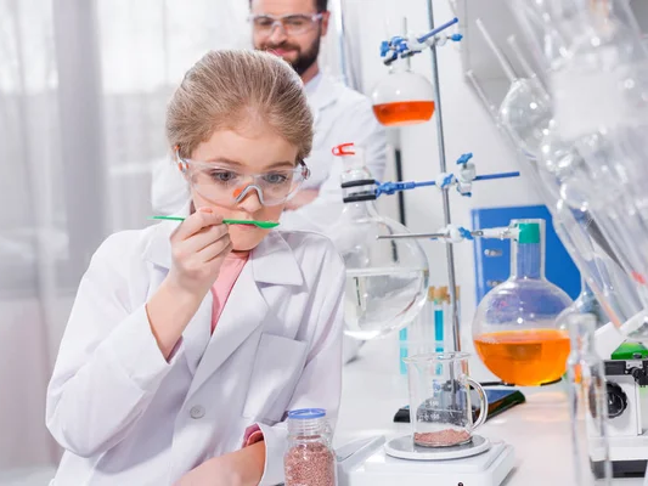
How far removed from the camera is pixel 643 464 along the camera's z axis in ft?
3.28

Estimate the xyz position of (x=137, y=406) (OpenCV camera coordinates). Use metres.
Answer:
(-0.25, 0.22, 1.14)

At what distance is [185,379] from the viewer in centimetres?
125

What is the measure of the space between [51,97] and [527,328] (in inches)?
59.7

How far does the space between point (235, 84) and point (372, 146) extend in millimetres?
1532

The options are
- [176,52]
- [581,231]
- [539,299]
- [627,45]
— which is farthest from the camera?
[176,52]

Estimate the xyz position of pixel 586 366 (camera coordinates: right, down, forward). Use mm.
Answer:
(209, 98, 661)

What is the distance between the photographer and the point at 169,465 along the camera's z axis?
1197mm

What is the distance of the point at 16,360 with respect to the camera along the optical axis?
7.07 ft

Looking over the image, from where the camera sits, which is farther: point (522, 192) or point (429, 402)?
point (522, 192)

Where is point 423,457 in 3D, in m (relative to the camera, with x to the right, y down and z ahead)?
(0.12, 0.27, 1.03)

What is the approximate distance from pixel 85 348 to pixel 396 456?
475 mm

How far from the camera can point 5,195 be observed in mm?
2152

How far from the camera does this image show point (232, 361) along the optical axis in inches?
50.0

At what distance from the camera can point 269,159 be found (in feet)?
3.88

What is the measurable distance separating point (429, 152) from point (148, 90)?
1.00 m

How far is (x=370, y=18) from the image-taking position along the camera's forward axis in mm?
3258

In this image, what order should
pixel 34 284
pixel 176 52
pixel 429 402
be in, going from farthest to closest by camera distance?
pixel 176 52 > pixel 34 284 > pixel 429 402

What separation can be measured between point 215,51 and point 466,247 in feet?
5.38

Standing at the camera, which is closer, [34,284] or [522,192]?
[34,284]

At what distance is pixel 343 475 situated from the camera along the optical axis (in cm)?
105

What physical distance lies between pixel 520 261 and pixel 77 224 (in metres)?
1.36

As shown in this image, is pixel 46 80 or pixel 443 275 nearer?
pixel 46 80
